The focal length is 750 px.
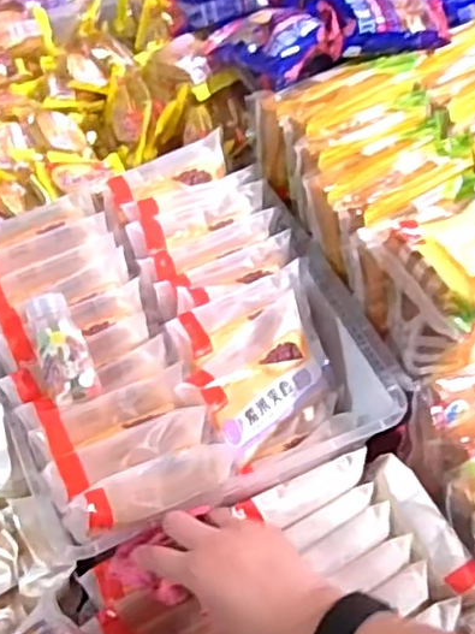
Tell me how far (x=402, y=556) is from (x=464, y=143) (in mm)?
346

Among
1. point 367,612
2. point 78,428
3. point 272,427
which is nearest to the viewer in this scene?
point 367,612

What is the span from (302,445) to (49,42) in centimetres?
52.2

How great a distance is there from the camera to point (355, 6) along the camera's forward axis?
0.720m

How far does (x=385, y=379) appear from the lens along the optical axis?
2.027 feet

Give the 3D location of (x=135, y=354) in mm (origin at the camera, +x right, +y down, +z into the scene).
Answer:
(-82, 30, 598)

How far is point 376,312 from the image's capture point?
0.650 m

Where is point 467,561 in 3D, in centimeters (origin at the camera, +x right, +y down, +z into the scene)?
(17.8, 18.9, 57.8)

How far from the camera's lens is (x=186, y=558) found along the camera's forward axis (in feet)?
1.635

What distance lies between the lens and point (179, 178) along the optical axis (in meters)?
0.685

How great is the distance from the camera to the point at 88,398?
0.578m

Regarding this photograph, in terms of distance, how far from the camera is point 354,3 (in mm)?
720

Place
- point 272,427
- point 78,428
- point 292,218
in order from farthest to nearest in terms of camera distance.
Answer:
point 292,218
point 272,427
point 78,428

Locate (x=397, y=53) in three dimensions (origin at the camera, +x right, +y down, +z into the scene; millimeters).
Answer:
(141, -232, 710)

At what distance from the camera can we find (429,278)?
0.554 m

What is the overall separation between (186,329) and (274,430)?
0.382ft

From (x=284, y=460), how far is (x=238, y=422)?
0.055 m

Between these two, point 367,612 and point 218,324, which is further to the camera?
point 218,324

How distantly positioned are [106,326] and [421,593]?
327mm

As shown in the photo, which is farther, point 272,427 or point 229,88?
point 229,88

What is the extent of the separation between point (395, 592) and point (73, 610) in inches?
10.15

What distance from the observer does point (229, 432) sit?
59.4 cm

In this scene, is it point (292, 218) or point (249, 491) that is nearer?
point (249, 491)
